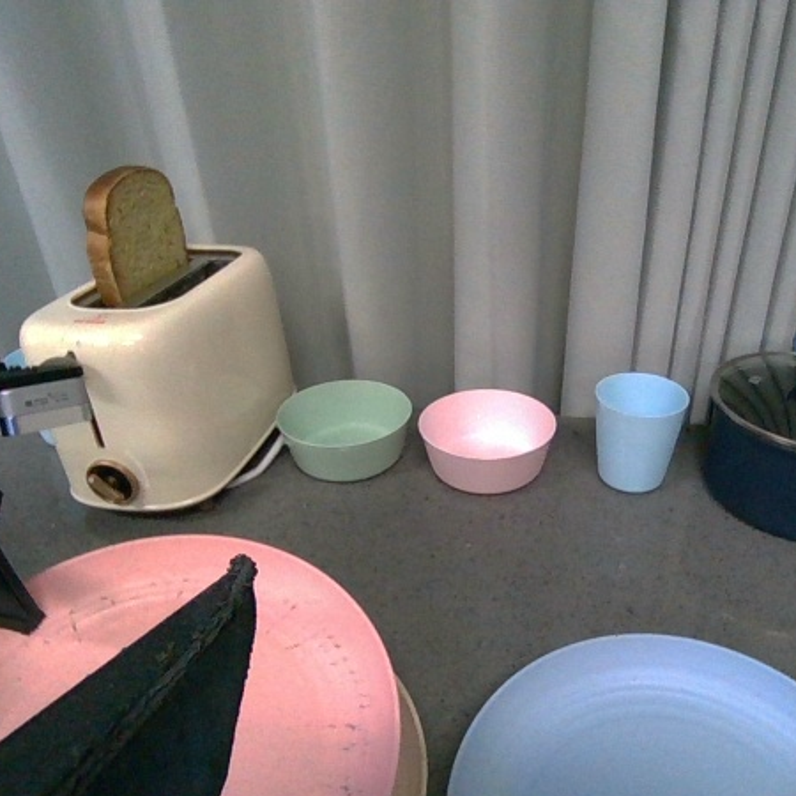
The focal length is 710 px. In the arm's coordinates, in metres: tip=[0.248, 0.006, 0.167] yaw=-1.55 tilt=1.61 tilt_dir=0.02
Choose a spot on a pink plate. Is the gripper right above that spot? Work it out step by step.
Pink plate: at (312, 777)
Where the gripper would land: below the image
Offset right in the image ≈ -0.091 m
Offset up in the image ≈ 0.132 m
Image right, in the arm's axes = (cos(yaw), sin(yaw)) = (cos(-1.55), sin(-1.55)) = (0.021, -1.000)
Image up, in the arm's axes = (-sin(yaw), cos(yaw)) = (1.000, 0.021)
Move = offset right × image right + offset up × image up = -0.091 × (0.021, -1.000) + 0.132 × (1.000, 0.021) = (0.130, 0.094) m
Goal = tip + move = (0.248, 0.006) + (0.130, 0.094) = (0.378, 0.100) m
Distance to move = √(0.130² + 0.094²) = 0.160 m
Lined up (within 0.02 m)? 0.160 ≥ 0.02, so no
